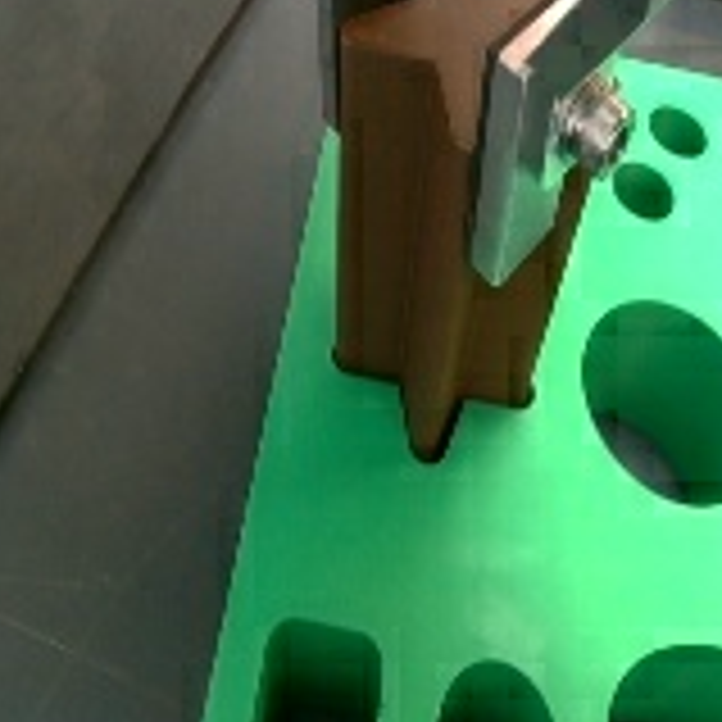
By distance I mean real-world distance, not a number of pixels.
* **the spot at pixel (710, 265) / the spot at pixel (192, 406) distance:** 17.4 centimeters
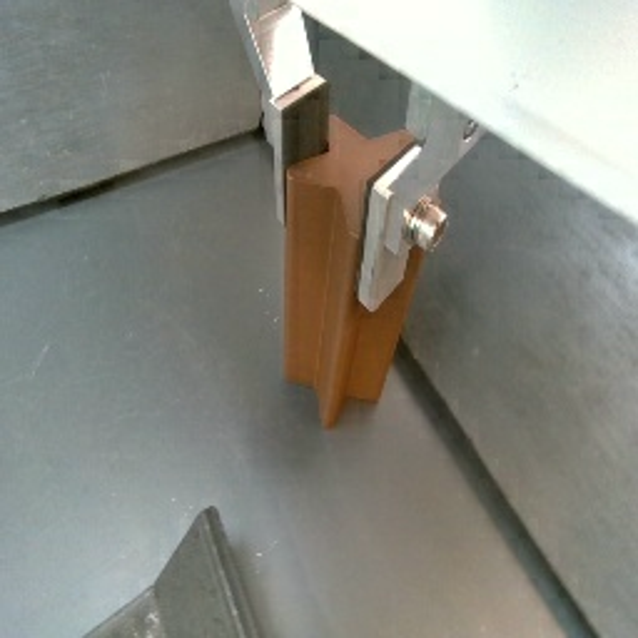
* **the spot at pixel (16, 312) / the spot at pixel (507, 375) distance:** 26.6 centimeters
